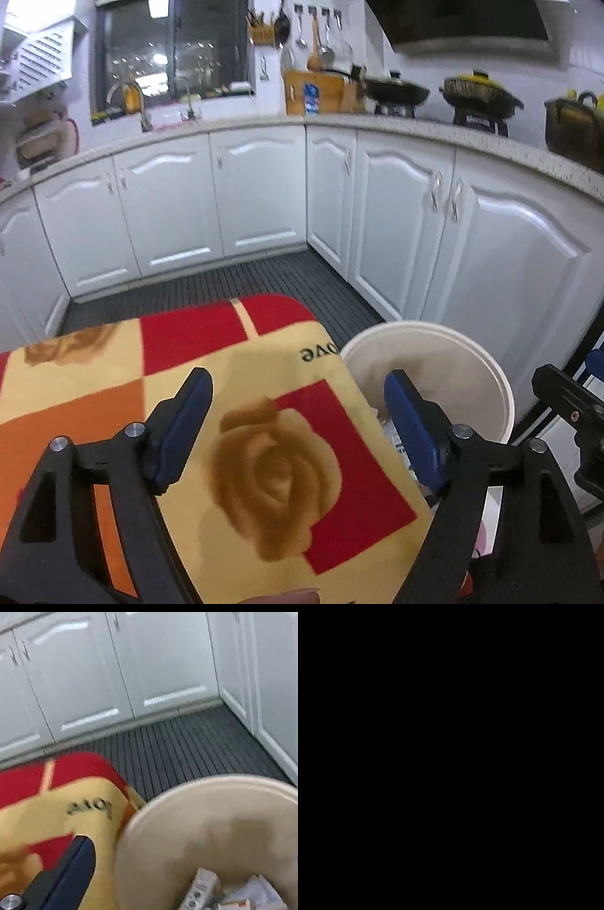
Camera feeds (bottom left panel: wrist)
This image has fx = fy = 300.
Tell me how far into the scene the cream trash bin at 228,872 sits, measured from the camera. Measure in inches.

In this image, the depth of the cream trash bin at 228,872 is roughly 18.9 in.

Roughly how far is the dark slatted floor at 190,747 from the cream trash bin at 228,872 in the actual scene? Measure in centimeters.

As the crow flies, the dark slatted floor at 190,747 to the cream trash bin at 228,872 is 85.6 cm.

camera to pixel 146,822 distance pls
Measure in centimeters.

The camera sees pixel 146,822 at a depth of 38.6 cm.

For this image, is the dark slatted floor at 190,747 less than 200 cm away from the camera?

yes

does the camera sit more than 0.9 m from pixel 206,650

yes

